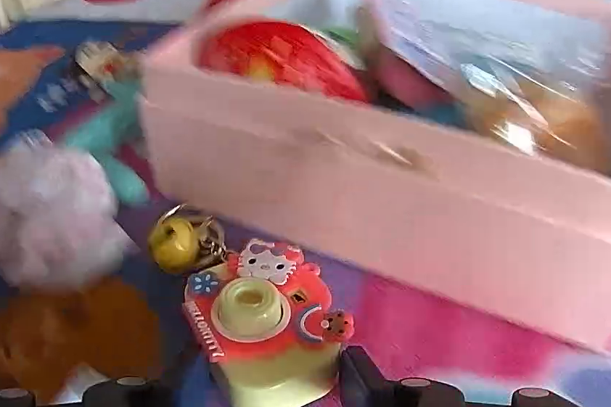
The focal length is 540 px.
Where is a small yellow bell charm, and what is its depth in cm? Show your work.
Location: (177, 241)
Edge pixels: (149, 253), (219, 226)
Span in the image = √((219 - 149)² + (253 - 226)²) = 75 px
Physical span ≈ 2.8 cm
Distance from the camera = focal length · physical span / span in the image = 540 · 2.8 / 75 = 20.2 cm
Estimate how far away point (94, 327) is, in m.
0.194
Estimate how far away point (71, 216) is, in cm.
20.0
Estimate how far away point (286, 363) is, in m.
0.123
